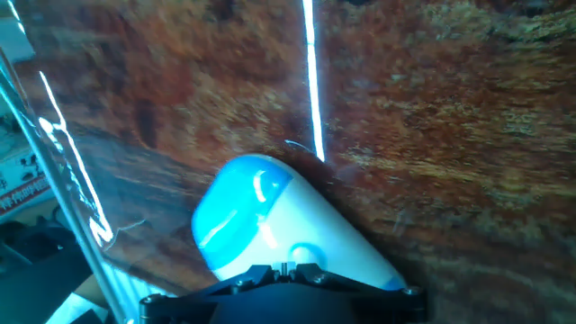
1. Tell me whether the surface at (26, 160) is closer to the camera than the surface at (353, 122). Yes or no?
No
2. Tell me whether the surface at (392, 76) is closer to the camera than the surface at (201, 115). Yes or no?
Yes
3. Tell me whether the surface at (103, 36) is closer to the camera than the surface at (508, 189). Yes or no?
No
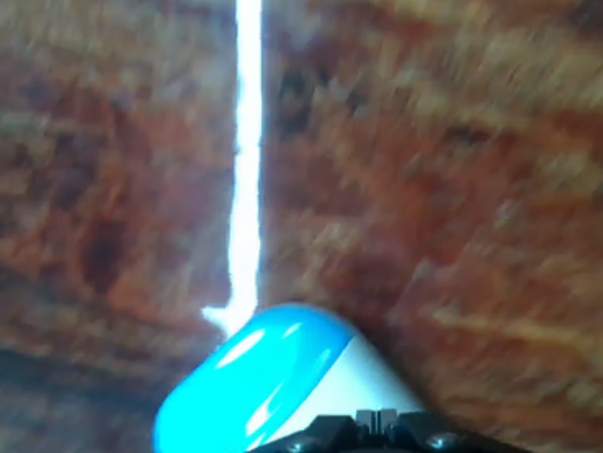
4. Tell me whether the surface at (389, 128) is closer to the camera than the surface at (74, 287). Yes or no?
Yes
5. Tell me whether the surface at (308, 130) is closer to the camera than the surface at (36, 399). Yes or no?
Yes
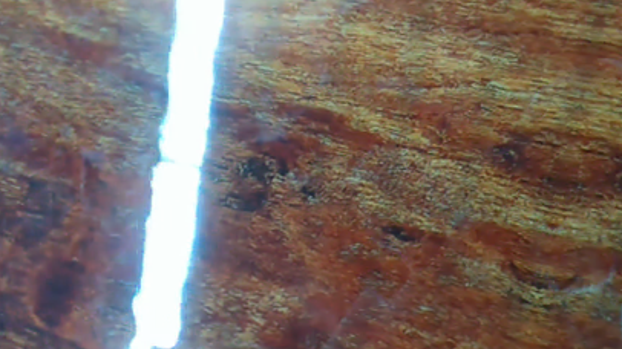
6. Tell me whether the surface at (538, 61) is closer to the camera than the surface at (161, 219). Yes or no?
Yes
